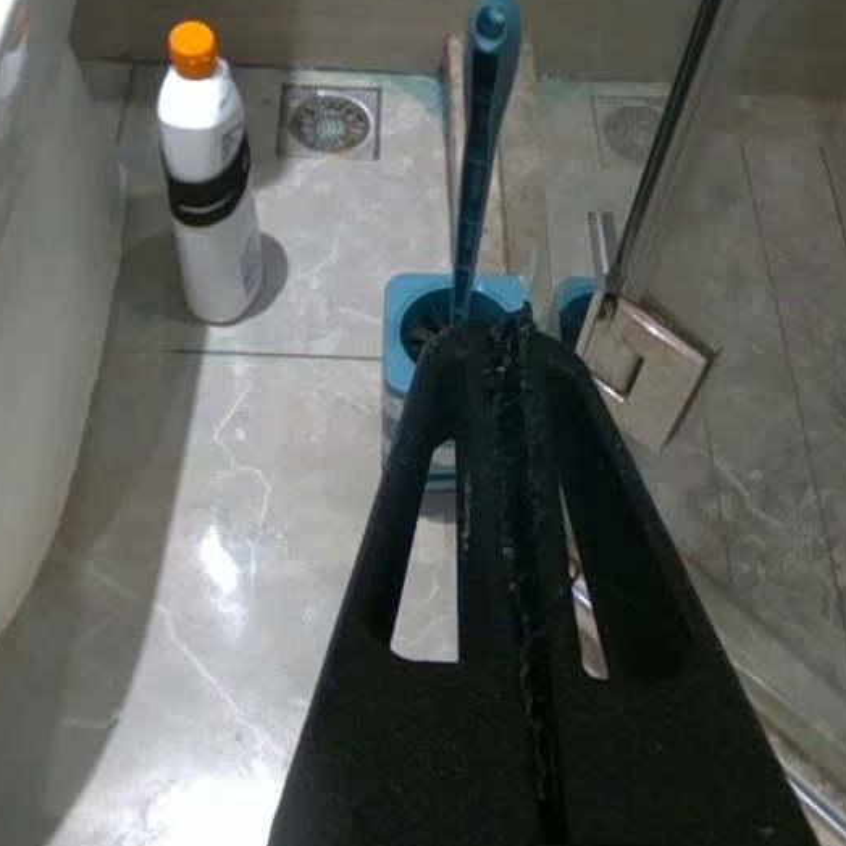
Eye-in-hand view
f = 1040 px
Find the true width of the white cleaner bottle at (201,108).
56 millimetres
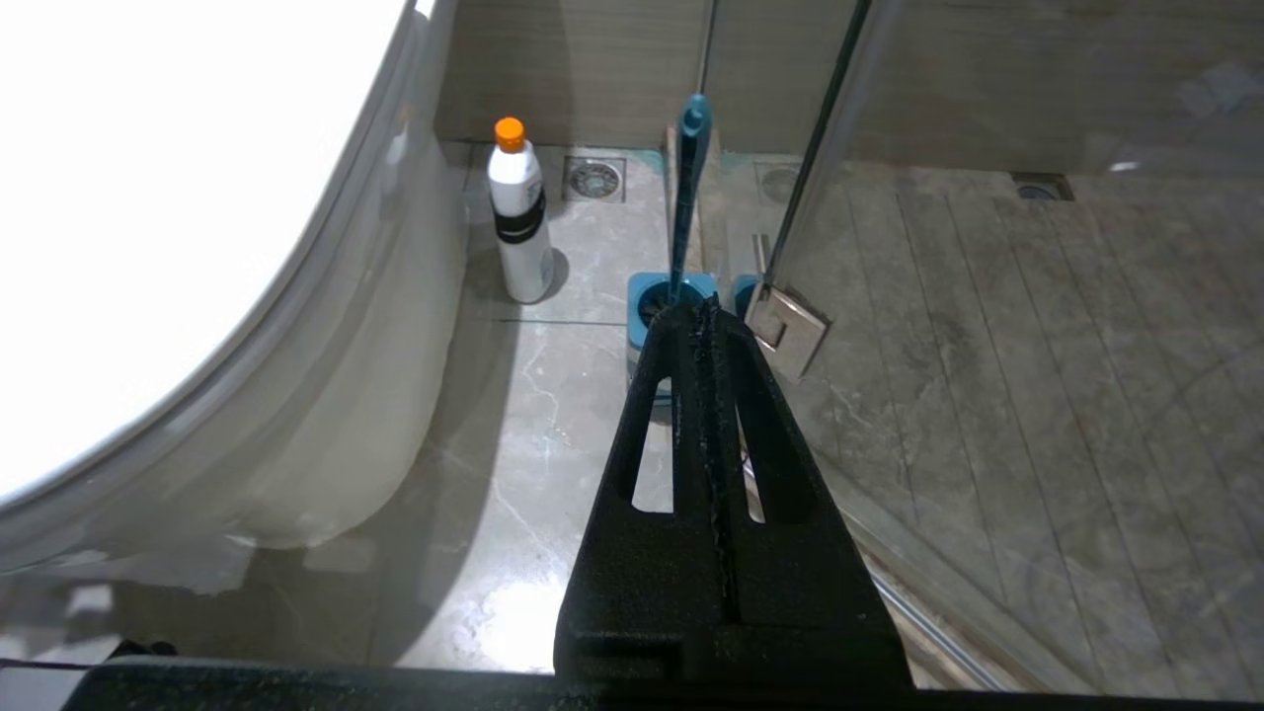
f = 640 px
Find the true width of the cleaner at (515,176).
55 millimetres
